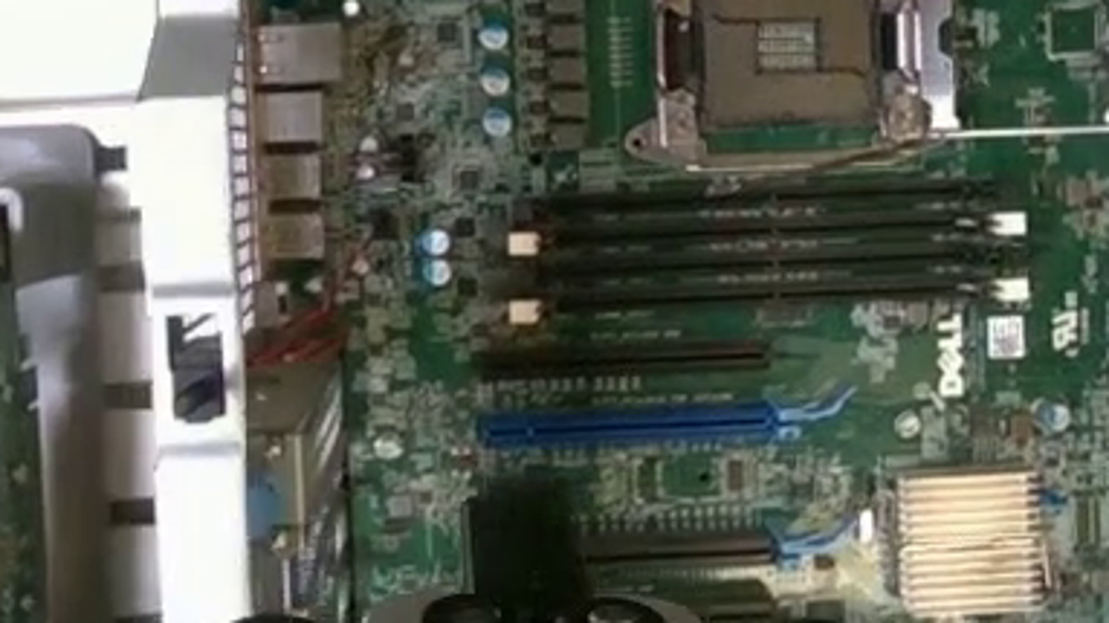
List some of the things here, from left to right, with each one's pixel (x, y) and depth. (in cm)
blue plastic part: [262, 496]; 24.1 cm
blue plastic part: [760, 421]; 35.1 cm
silver heat sink: [968, 543]; 35.5 cm

